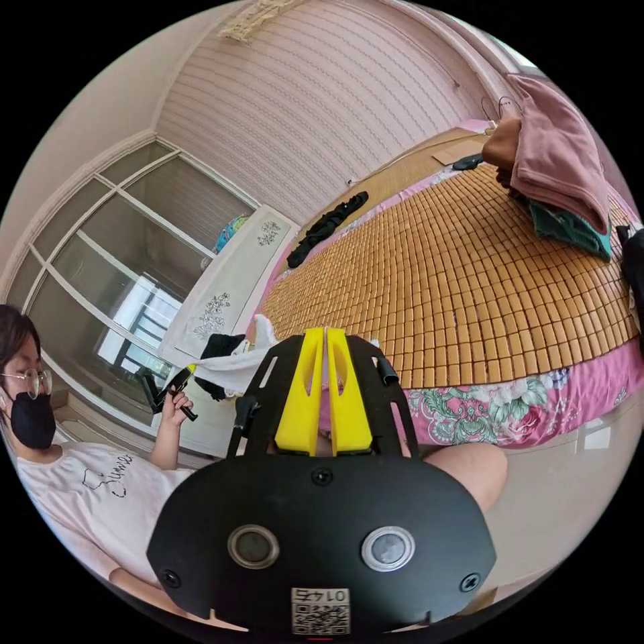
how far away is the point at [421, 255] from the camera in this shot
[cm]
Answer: 46 centimeters.
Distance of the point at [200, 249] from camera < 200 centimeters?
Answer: Yes.
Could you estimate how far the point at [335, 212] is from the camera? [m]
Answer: 1.13 meters.
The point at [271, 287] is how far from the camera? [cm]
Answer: 147 centimeters.
